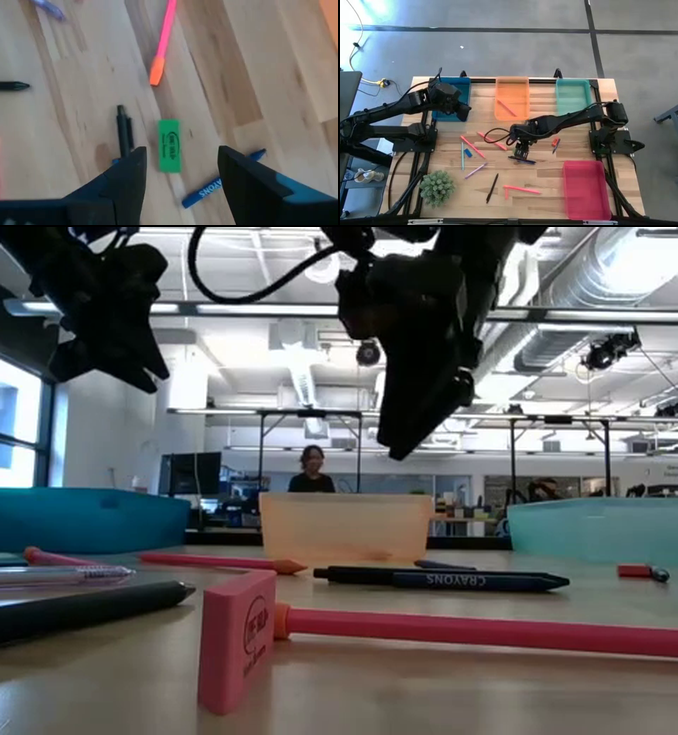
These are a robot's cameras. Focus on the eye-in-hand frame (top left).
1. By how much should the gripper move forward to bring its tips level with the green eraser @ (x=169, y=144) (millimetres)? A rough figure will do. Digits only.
77
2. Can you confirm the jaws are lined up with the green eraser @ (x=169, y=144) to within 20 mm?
no
